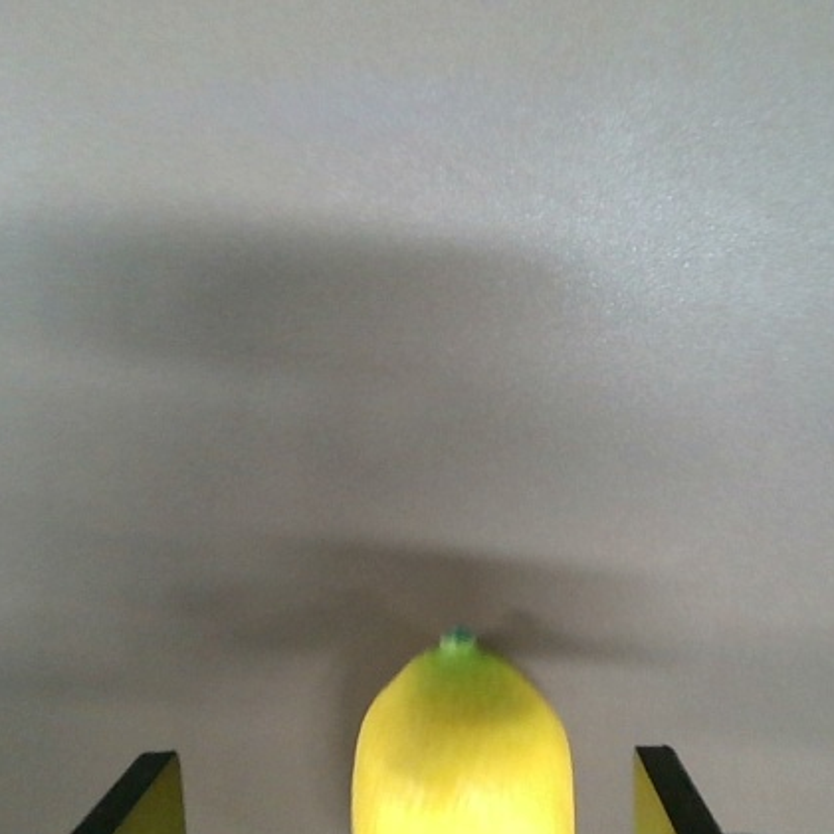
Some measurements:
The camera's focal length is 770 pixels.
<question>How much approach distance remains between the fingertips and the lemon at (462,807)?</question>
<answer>about 0.012 m</answer>
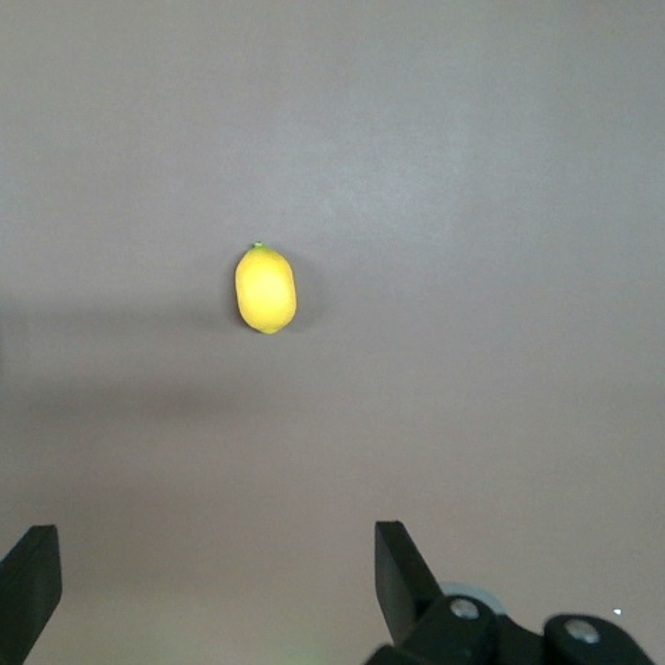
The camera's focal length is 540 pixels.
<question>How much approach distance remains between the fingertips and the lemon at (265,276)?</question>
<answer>about 0.362 m</answer>
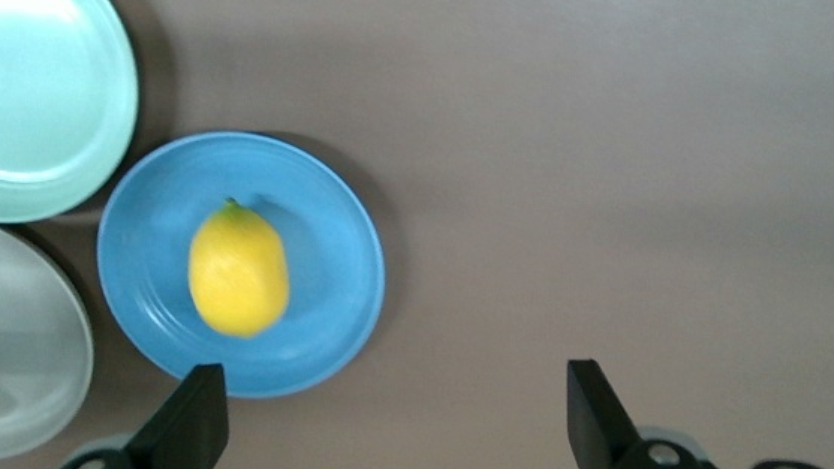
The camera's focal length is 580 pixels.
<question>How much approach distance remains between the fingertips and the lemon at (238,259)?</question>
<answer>about 0.193 m</answer>
